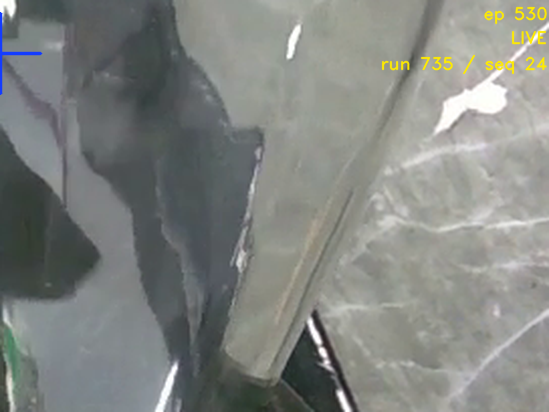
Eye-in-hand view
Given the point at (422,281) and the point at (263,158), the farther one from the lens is the point at (422,281).
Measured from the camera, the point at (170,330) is 102 millimetres away.
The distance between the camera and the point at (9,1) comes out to 94 millimetres.
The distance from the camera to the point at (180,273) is 100 millimetres.
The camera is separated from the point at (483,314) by 334 millimetres.
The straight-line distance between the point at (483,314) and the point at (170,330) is 249 millimetres.
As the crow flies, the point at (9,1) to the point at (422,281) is 282 millimetres.
